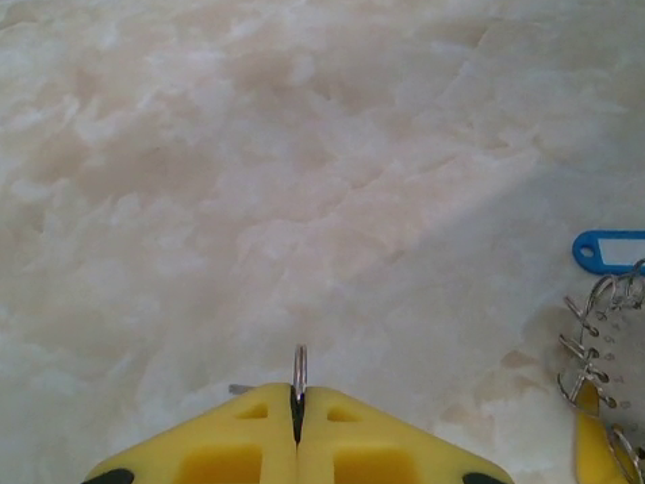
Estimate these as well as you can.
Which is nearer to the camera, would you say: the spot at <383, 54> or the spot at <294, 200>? The spot at <294, 200>.
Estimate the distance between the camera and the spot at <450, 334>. 242 mm.
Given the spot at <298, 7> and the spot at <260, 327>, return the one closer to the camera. The spot at <260, 327>.
